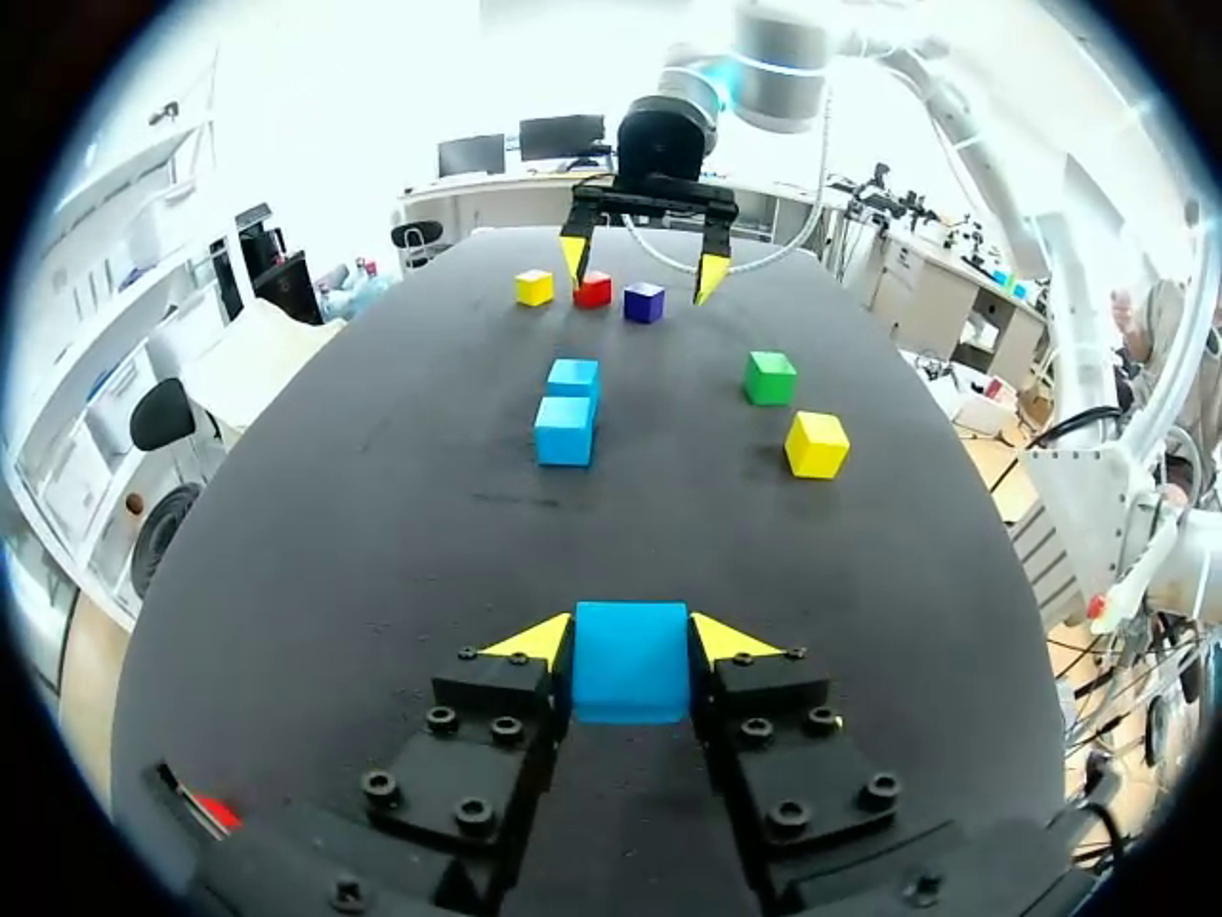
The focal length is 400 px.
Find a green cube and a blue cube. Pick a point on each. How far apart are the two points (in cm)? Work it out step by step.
Green cube: pixel (770, 383), depth ≈ 28.0 cm
Blue cube: pixel (566, 419), depth ≈ 22.7 cm
Gap in the image plane ≈ 14.4 cm
Depth gap = 28.0 - 22.7 = 5.3 cm
Total distance = √(gap in the image plane² + depth gap²) = √(14.4² + 5.3²) = 15.3 cm
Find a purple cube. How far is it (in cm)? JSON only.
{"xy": [642, 297], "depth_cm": 36.2}
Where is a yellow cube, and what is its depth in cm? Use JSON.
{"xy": [816, 444], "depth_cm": 22.3}
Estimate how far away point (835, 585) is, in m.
0.189
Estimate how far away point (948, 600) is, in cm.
17.7
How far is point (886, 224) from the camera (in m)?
1.513
